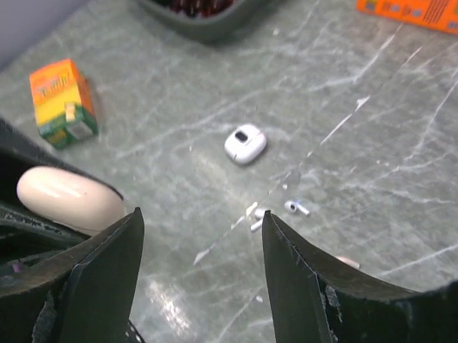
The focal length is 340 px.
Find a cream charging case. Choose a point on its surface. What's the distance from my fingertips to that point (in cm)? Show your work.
Where the fingertips would meet: pixel (201, 221), depth ≈ 14.9 cm
Cream charging case: pixel (69, 198), depth ≈ 15.9 cm
Ahead = object depth - fingertip depth = 15.9 - 14.9 = 1.0 cm
Right of the fingertips ≈ -6.2 cm
Down from the fingertips ≈ -0.9 cm
Total distance = √(ahead² + right² + down²) = √(1.0² + (-6.2)² + (-0.9)²) = 6.3 cm
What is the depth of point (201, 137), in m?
0.49
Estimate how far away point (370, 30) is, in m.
0.51
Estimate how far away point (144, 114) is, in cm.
52.2
